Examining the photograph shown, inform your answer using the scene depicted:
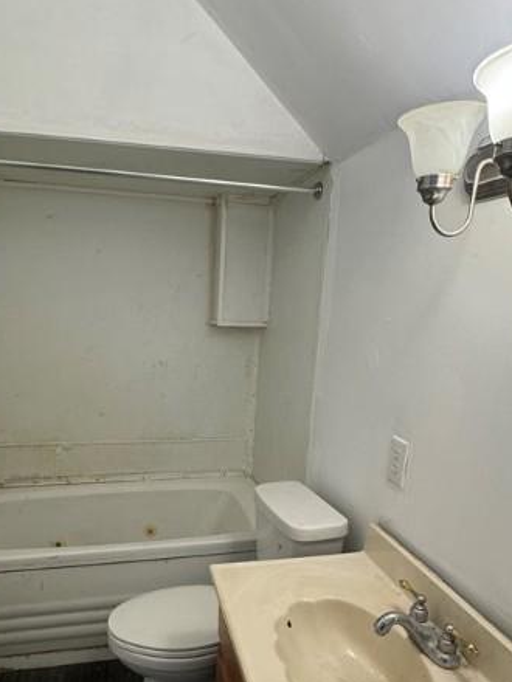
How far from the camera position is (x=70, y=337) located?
2.50 m

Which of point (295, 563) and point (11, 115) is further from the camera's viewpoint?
point (11, 115)

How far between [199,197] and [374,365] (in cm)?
153

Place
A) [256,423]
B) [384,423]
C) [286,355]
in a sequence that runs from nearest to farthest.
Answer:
[384,423] < [286,355] < [256,423]

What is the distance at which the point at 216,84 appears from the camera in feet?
5.67

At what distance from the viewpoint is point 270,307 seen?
2547mm

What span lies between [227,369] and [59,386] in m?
0.92

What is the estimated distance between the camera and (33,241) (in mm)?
2435

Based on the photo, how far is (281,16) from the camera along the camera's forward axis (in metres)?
1.43

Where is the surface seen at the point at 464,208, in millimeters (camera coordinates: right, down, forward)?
(455, -268, 1169)

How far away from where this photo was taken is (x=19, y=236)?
2.42 metres

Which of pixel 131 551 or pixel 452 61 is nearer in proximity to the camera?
pixel 452 61

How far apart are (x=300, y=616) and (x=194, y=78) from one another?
1631mm

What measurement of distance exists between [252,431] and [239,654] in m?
1.93

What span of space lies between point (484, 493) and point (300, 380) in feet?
3.72

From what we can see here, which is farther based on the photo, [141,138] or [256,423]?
[256,423]

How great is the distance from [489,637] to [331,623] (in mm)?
367

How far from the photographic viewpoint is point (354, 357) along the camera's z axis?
159 cm

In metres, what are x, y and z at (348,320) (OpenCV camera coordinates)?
(0.30, -0.04, 1.66)

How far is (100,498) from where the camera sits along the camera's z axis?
7.99ft

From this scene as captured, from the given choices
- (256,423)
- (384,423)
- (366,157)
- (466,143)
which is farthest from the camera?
(256,423)

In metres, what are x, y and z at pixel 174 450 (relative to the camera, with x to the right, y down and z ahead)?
(-0.48, 0.66, 2.68)

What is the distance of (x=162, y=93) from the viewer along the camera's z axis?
5.52 ft
